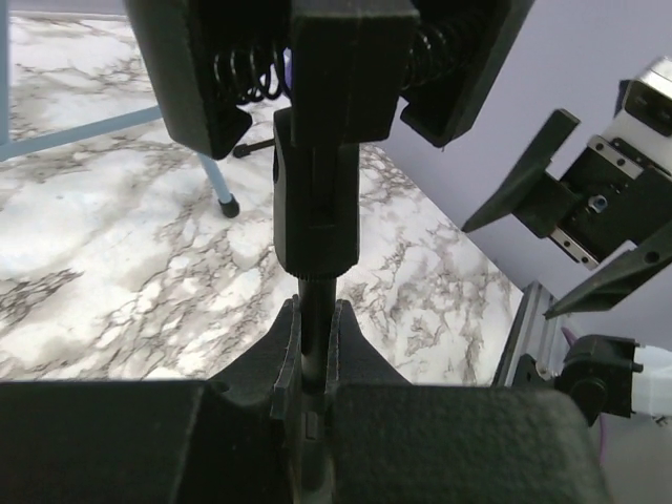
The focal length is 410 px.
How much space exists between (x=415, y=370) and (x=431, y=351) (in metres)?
0.045

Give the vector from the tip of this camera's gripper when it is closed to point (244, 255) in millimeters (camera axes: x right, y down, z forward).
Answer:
(-95, -20, 291)

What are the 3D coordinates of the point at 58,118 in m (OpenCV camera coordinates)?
(-0.286, -0.141, 0.414)

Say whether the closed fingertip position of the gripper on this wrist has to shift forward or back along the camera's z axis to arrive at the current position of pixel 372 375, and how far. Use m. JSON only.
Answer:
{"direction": "back", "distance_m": 0.068}

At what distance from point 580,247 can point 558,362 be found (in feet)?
1.230

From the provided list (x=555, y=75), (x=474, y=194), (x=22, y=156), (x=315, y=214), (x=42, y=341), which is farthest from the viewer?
(x=474, y=194)

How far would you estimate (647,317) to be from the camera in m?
0.694

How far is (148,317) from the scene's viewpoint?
34.5cm

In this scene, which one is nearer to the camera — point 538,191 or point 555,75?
point 538,191

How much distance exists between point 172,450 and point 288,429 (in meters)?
0.042

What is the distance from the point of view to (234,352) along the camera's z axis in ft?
1.211

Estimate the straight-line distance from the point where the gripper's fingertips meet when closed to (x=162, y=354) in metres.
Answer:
0.238

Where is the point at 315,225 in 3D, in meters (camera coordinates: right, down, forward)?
(-0.005, -0.007, 0.091)

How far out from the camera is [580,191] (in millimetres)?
345

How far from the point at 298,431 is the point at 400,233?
21.75 inches

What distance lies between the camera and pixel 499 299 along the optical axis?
2.208 ft

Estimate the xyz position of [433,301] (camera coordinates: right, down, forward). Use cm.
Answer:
(13.0, 6.2, 57.2)

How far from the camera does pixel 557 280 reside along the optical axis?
75.3cm

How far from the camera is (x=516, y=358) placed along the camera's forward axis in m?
0.596

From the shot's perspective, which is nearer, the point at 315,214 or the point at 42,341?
the point at 315,214

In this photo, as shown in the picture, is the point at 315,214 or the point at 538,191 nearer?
the point at 315,214

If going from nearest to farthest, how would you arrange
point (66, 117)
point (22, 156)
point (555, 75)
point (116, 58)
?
point (22, 156)
point (66, 117)
point (116, 58)
point (555, 75)

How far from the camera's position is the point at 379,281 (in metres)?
0.534

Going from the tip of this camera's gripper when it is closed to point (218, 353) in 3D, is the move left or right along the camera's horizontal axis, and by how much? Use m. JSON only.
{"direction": "left", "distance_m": 0.099}

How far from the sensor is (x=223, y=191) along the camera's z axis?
16.71 inches

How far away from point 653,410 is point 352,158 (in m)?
0.493

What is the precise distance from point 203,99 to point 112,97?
0.498 m
